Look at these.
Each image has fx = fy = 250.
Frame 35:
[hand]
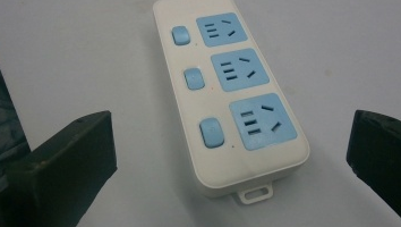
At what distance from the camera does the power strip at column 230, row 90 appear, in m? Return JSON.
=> {"result_m": 0.162}
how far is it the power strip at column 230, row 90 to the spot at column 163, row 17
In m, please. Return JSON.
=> {"result_m": 0.087}
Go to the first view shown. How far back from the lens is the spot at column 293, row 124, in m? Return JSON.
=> {"result_m": 0.150}
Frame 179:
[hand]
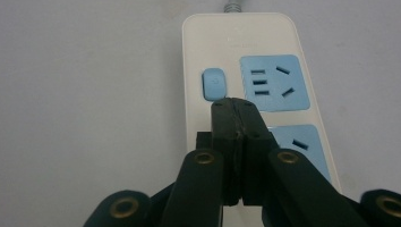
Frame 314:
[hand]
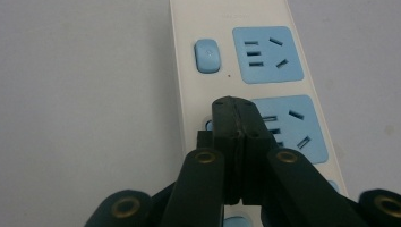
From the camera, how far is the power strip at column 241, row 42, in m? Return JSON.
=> {"result_m": 0.127}
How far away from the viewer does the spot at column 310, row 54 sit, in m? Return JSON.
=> {"result_m": 0.166}
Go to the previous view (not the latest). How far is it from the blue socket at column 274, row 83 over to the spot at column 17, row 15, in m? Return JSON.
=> {"result_m": 0.187}
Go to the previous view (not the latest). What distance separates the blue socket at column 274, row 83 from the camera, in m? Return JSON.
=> {"result_m": 0.130}
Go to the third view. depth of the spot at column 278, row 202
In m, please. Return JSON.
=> {"result_m": 0.064}
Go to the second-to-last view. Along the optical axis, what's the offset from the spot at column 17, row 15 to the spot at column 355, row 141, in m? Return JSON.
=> {"result_m": -0.029}
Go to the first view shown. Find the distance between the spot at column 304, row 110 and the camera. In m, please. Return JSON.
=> {"result_m": 0.188}
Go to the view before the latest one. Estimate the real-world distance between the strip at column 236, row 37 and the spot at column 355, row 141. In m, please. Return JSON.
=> {"result_m": 0.098}
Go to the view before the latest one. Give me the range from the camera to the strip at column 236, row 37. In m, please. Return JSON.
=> {"result_m": 0.141}
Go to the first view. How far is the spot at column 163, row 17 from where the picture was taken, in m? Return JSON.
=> {"result_m": 0.198}
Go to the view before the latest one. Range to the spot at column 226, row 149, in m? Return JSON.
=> {"result_m": 0.075}
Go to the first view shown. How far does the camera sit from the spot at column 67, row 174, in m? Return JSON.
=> {"result_m": 0.069}
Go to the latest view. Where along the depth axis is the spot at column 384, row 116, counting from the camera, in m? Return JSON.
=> {"result_m": 0.157}
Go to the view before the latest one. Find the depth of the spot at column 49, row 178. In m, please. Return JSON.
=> {"result_m": 0.139}
